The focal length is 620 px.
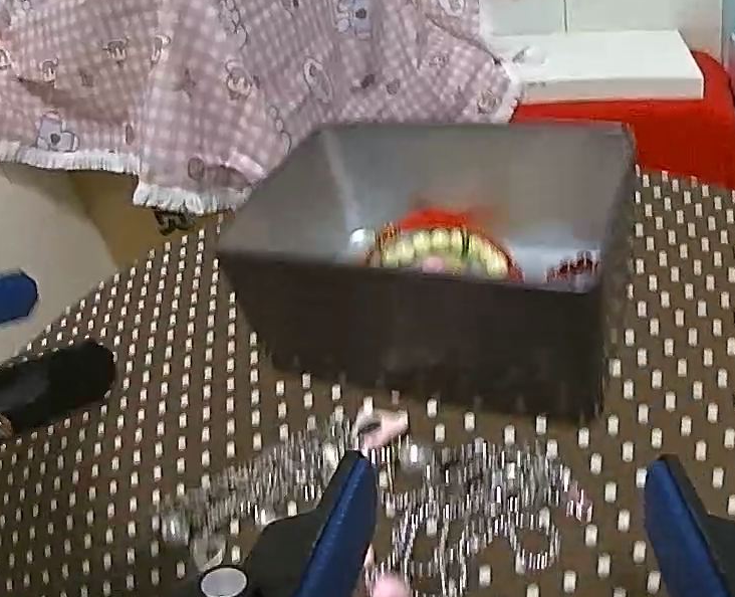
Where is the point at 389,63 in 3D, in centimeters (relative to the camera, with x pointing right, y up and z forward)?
(2.6, 43.3, 109.8)

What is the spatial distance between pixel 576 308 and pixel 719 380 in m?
0.084

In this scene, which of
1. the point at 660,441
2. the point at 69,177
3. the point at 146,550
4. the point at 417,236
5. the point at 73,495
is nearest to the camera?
the point at 660,441

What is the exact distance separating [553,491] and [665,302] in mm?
100

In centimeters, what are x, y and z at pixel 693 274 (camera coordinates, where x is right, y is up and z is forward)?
(14.1, 1.1, 24.3)

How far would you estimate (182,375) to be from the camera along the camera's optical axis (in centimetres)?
28.4

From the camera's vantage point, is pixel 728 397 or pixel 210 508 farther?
pixel 210 508

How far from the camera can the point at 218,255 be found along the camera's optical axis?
0.225 metres

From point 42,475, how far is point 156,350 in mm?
87

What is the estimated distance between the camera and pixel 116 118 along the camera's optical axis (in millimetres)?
895

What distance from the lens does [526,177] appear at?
9.98 inches

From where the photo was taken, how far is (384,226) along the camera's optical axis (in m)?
0.310

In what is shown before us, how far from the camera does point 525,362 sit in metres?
0.193

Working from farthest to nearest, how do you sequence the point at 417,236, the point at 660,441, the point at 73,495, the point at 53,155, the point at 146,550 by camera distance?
1. the point at 53,155
2. the point at 417,236
3. the point at 73,495
4. the point at 146,550
5. the point at 660,441

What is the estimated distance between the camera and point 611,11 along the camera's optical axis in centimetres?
124.9

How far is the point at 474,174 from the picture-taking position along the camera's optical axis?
0.264 metres

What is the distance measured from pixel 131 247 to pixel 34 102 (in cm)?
34.0

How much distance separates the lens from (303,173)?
0.274m

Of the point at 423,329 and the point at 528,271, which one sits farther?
the point at 528,271

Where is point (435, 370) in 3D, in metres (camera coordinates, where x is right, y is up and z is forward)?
(0.024, -0.025, 0.216)

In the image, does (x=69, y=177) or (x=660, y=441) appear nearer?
(x=660, y=441)

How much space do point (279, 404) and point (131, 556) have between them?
89 mm

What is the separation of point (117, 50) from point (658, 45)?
1.063 metres
